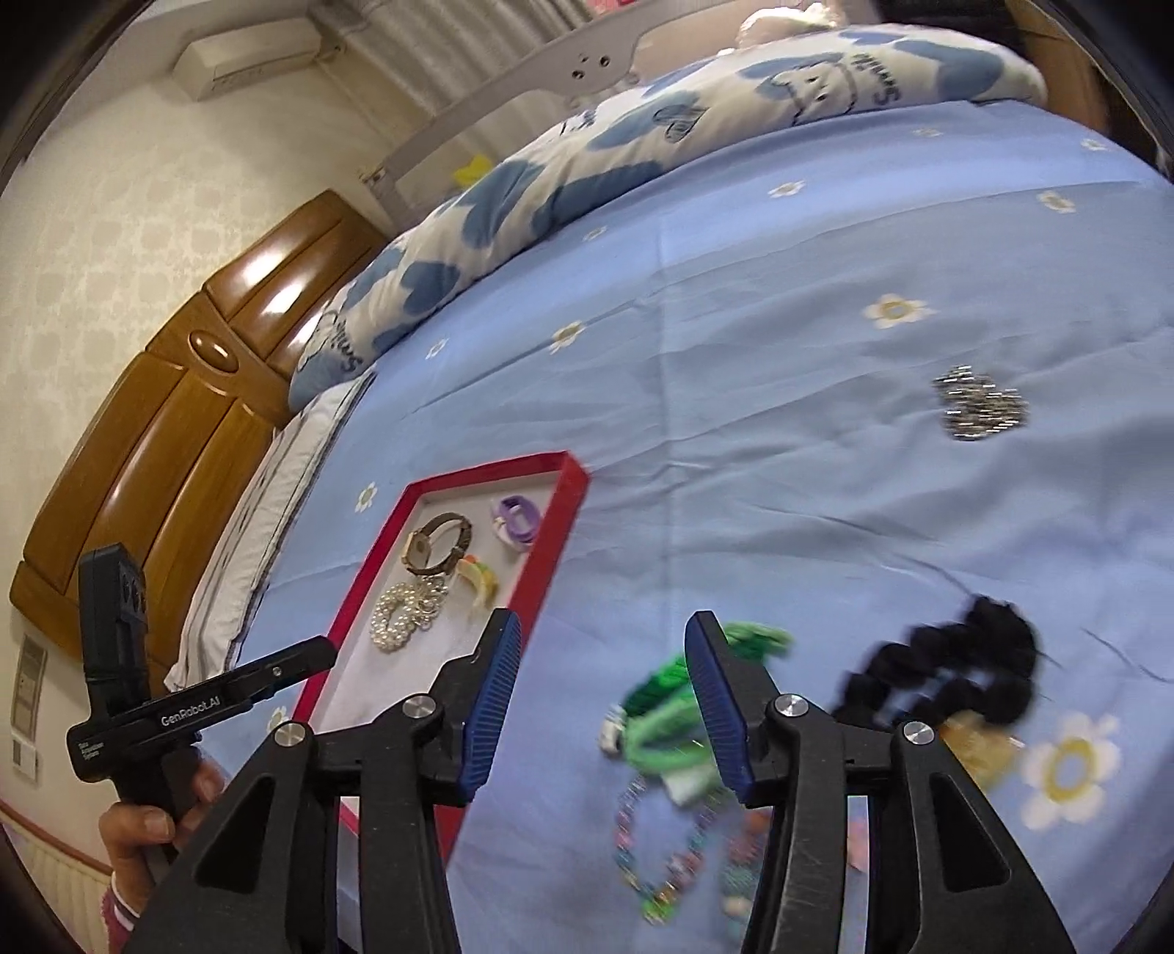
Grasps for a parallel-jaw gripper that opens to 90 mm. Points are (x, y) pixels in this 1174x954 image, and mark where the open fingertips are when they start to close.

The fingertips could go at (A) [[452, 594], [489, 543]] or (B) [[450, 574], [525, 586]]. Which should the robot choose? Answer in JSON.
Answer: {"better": "A", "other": "slips"}

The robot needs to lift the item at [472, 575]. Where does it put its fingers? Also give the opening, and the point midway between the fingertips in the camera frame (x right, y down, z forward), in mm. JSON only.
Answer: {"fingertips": [[466, 597], [503, 556]], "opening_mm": 41, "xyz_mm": [-79, 51, 307]}

